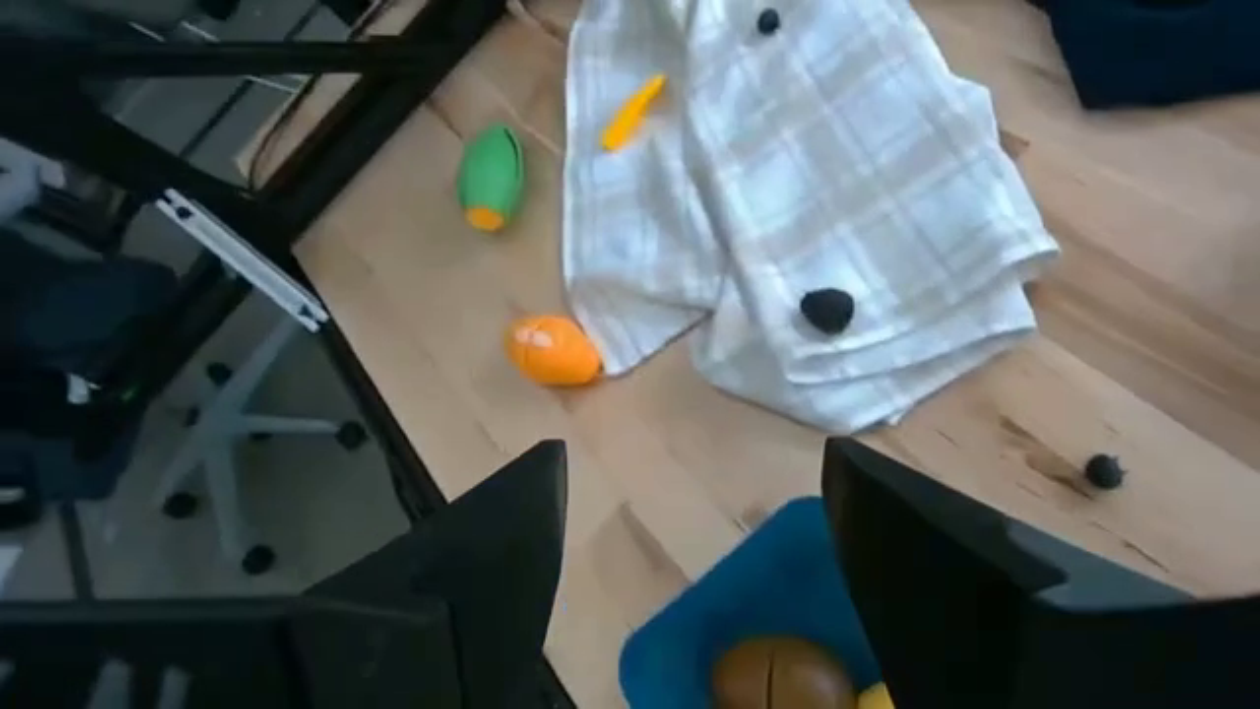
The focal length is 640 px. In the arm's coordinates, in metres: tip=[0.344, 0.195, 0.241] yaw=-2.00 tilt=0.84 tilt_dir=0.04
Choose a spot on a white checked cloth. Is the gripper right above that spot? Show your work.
White checked cloth: pixel (812, 174)
Spot straight below the gripper: (885, 555)
Gap right in the image ~ -0.012 m
Gap up in the image ~ 0.217 m
Image right, in the arm's axes = (cos(yaw), sin(yaw)) = (cos(-2.00), sin(-2.00)) = (-0.416, -0.909)
Image up, in the arm's axes = (-sin(yaw), cos(yaw)) = (0.909, -0.416)
Move = gap right * image right + gap up * image up = -0.012 * (-0.416, -0.909) + 0.217 * (0.909, -0.416) = (0.202, -0.079) m
Goal = tip + move = (0.344, 0.195) + (0.202, -0.079) = (0.546, 0.116) m
Distance to move = sqrt(0.202**2 + (-0.079)**2) = 0.217 m
Lined up (within 0.02 m)? 0.217 >= 0.02, so no
